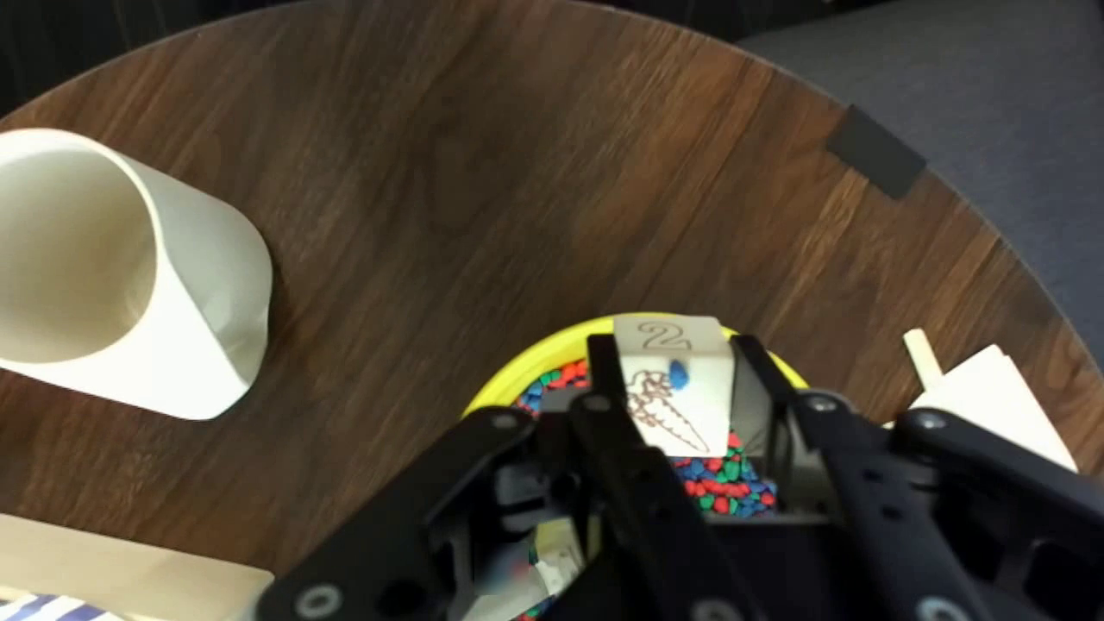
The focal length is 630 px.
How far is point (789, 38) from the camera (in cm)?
100.5
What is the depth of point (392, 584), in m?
0.083
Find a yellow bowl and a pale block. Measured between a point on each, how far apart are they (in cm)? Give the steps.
Yellow bowl: pixel (557, 350), depth: about 26.0 cm
Pale block: pixel (673, 346), depth: about 16.3 cm
Offset across the image: about 3.0 cm
Depth offset = 26.0 - 16.3 = 9.7 cm
Total distance = sqrt(offset across the image^2 + depth offset^2) = sqrt(3.0^2 + 9.7^2) = 10.2 cm
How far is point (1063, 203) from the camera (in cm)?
101.6
